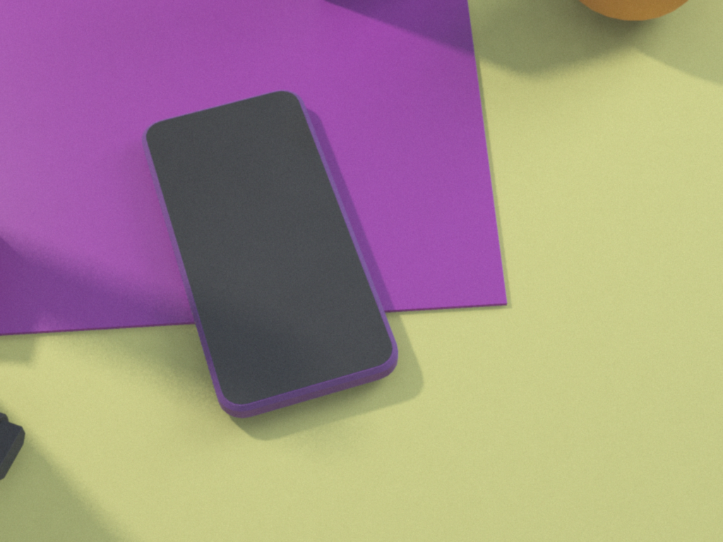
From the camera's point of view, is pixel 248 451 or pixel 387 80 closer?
pixel 248 451

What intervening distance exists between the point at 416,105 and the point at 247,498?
0.613ft

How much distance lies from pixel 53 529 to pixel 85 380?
59 mm

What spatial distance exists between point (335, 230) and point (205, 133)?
0.07 metres

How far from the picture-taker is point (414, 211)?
1.869 feet

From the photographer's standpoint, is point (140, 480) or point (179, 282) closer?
point (140, 480)

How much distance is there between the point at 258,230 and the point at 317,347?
2.28 inches

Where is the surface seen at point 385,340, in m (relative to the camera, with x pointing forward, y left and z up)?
(0.528, -0.009, -0.025)

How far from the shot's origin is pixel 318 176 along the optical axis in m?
0.57

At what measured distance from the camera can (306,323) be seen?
53.3 centimetres

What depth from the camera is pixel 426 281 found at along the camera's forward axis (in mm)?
551

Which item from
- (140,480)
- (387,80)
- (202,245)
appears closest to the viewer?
(140,480)

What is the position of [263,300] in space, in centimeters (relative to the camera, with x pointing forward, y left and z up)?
(53.9, 3.7, -1.1)

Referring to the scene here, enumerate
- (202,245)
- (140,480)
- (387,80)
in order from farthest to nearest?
(387,80), (202,245), (140,480)

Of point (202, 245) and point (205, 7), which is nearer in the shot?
point (202, 245)

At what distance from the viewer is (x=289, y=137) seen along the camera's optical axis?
0.58m

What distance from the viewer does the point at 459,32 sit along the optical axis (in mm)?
622

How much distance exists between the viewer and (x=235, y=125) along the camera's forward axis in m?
0.59

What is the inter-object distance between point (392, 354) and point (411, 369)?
12 millimetres

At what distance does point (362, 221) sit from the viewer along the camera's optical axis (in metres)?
0.57

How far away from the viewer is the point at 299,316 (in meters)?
0.53

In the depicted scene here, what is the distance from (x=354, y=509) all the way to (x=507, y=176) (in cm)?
15.6

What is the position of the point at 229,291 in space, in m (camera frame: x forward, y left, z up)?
(0.541, 0.049, -0.008)
